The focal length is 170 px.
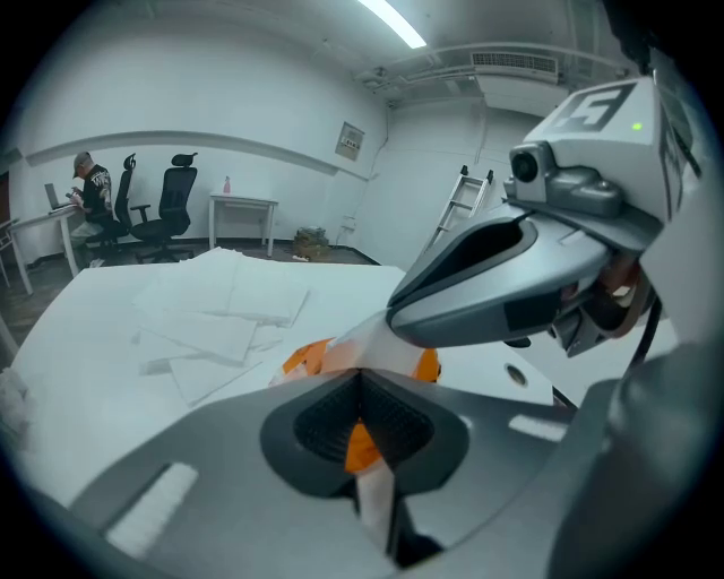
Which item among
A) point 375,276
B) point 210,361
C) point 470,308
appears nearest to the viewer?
point 470,308

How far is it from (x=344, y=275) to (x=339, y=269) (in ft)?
0.10

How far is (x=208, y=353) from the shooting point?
0.437 feet

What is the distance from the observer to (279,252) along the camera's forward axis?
209.2 centimetres

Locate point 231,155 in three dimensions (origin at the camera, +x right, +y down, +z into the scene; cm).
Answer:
(-137.9, -150.8, 136.2)

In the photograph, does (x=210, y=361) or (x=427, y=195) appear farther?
(x=427, y=195)

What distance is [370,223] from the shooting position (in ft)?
8.60

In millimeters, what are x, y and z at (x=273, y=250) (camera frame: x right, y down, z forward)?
(-1064, -511, 2091)

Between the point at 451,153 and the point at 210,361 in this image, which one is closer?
the point at 210,361

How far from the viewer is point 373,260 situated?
2672mm

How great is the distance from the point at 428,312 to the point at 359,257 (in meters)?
2.84

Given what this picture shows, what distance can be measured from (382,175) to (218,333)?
288.4 centimetres

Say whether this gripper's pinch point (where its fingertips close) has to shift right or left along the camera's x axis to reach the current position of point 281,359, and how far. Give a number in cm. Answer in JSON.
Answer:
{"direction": "left", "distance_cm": 9.0}

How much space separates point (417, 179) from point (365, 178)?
897mm

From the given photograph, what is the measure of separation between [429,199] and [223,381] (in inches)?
94.66

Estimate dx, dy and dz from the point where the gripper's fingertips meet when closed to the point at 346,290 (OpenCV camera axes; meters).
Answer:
(-0.024, -0.052, 0.243)

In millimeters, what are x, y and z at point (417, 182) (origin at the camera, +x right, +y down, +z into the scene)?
(845, -1415, 1961)

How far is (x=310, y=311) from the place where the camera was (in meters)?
0.26

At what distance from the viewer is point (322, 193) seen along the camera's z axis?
7.442ft

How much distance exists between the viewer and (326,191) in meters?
2.28

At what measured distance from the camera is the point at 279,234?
2.26 meters

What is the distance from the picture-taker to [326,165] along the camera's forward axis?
2.04 metres

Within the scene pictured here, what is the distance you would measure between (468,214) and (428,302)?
2151 mm

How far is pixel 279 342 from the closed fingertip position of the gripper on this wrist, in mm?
129

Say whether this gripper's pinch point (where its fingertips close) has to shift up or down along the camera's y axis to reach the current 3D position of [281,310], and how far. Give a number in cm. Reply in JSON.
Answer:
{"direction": "up", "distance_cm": 2.4}

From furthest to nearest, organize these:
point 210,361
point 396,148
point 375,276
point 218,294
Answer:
point 396,148 > point 375,276 > point 218,294 > point 210,361

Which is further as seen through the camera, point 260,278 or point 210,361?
point 260,278
